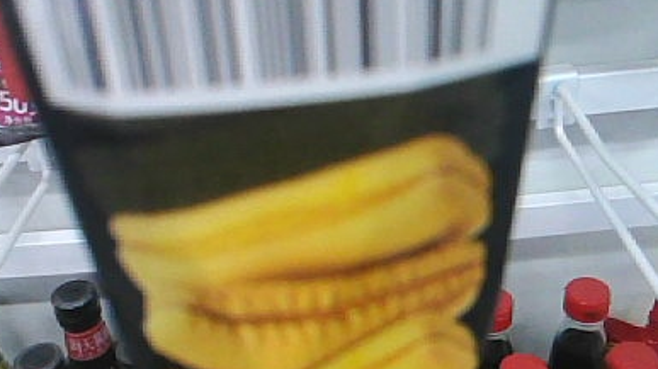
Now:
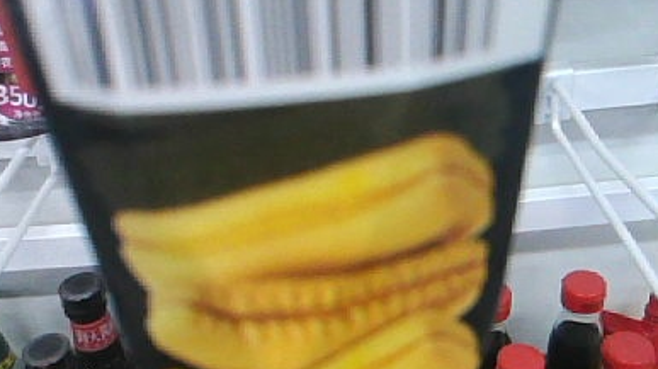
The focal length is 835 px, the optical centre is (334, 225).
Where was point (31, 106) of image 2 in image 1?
[21, 111]
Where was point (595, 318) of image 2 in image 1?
[599, 326]
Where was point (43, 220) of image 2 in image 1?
[35, 226]
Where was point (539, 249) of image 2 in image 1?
[541, 255]
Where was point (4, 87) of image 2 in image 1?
out of view
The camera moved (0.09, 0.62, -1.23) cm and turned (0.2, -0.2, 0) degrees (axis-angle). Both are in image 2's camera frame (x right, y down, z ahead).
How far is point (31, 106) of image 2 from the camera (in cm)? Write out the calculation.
Same point in image 1: (21, 111)
Lens distortion: small
Without the rotation = (21, 111) rotated by (-0.2, 0.2, 0) degrees = (24, 114)
Shift in y = 114 - 106 = 8 px, too small to triangulate
Depth ~ 46.2 cm
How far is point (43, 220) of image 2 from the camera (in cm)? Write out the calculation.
Same point in image 1: (35, 226)
Lens distortion: small
Without the rotation = (35, 226) rotated by (-0.2, 0.2, 0) degrees = (38, 229)
Shift in y = 229 - 220 = 9 px, too small to triangulate
Depth ~ 60.0 cm
